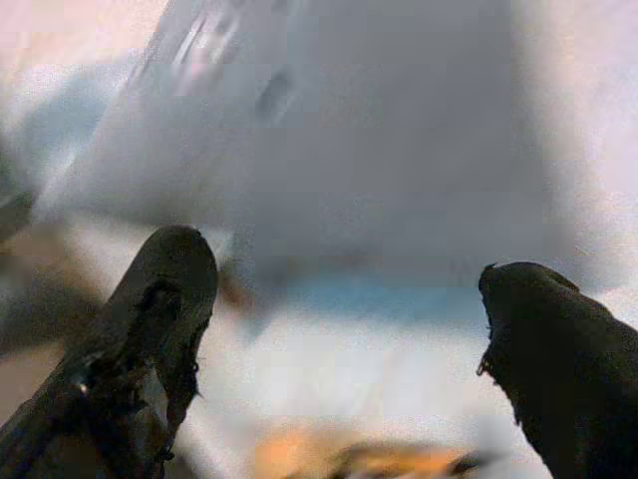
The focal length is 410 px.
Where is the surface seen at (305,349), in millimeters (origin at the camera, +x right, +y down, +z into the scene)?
(-8, 67, 241)

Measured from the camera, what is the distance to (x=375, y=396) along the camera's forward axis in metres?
0.22

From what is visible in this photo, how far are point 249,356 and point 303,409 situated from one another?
0.154ft

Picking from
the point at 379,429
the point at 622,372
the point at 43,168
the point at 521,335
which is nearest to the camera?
the point at 622,372

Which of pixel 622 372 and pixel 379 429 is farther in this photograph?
pixel 379 429

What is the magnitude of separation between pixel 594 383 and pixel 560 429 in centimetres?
1.2

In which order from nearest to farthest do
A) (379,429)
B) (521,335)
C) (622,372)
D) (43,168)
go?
(622,372) → (521,335) → (379,429) → (43,168)

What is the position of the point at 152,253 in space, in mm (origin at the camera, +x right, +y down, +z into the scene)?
(-34, 4, 82)

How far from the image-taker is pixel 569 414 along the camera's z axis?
0.220 ft

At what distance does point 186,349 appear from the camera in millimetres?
77

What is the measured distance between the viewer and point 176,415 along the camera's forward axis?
7.3cm

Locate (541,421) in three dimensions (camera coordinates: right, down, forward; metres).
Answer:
(0.041, 0.034, 0.075)

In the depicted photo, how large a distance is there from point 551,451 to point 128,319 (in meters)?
0.08

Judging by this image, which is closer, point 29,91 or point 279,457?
point 279,457

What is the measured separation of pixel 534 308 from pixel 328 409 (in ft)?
0.56

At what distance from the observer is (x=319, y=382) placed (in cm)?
23.2

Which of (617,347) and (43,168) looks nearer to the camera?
(617,347)

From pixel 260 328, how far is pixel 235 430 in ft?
0.22

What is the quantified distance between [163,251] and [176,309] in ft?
0.05

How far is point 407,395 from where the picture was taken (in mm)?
217

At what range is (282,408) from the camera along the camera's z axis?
0.24 meters

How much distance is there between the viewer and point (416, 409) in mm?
213

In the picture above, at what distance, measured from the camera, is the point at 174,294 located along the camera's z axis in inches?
2.95
